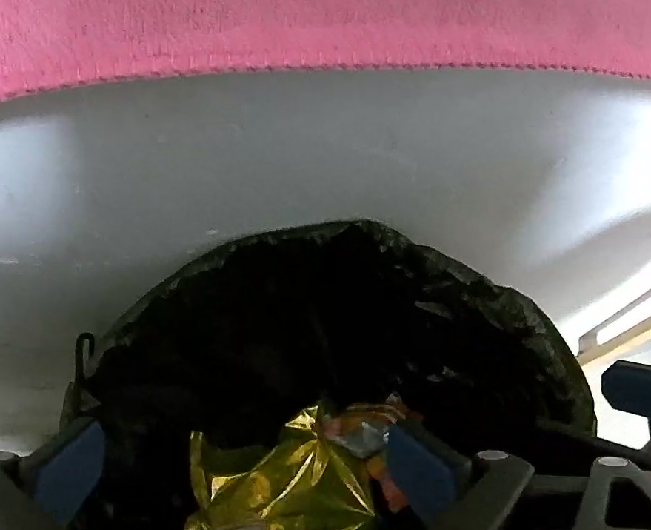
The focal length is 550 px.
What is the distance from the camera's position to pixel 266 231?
0.296 meters

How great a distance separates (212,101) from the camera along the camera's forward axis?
0.692 feet

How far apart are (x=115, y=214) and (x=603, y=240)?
363mm

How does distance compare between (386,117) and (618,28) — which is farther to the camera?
(386,117)

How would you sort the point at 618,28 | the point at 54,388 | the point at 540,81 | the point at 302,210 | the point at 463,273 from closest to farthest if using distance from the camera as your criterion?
the point at 618,28 → the point at 540,81 → the point at 302,210 → the point at 463,273 → the point at 54,388

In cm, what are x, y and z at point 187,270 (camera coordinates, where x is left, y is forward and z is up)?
(7.2, 28.2, -0.2)

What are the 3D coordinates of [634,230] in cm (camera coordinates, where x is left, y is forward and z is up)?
(-25.8, 40.9, 3.1)

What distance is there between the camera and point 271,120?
0.754 feet

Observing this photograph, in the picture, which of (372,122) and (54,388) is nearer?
(372,122)

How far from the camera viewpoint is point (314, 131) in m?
0.242

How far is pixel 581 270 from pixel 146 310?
0.367 metres

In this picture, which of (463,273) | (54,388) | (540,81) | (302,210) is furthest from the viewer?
(54,388)

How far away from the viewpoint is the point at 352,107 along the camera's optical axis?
23.4 cm

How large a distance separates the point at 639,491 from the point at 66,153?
0.750 ft

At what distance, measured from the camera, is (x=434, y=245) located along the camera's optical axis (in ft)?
1.159

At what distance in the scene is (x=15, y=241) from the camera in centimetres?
25.1

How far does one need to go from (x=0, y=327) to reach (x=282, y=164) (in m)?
0.221

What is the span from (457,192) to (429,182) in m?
0.024

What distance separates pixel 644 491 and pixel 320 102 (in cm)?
19.2

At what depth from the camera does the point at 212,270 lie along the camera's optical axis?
11.20 inches

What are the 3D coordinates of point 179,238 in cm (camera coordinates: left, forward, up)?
(7.6, 28.5, 1.4)

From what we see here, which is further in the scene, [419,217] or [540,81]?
[419,217]

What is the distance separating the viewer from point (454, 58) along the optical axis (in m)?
0.145
